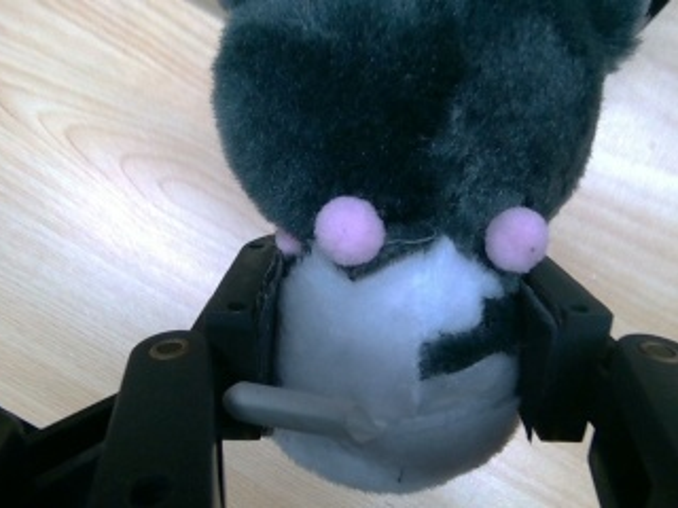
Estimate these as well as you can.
**ok so the spot at pixel <359, 341> and the spot at pixel <666, 104>, which one is further away from the camera in this shot**
For the spot at pixel <359, 341> versus the spot at pixel <666, 104>, the deeper object is the spot at pixel <666, 104>.

**How far apart are the spot at pixel <469, 428> and the spot at pixel <359, 341> in real space, point to point (cm)?**
Measured point to point, the spot at pixel <469, 428> and the spot at pixel <359, 341> are 2.3 cm apart.

**What's the depth to the spot at pixel <166, 240> (cm)?**
From the lens, the spot at pixel <166, 240> is about 21.9 cm away.

**distance from camera to the spot at pixel <56, 41> (cm)?**
The spot at pixel <56, 41> sits 21.6 cm from the camera.

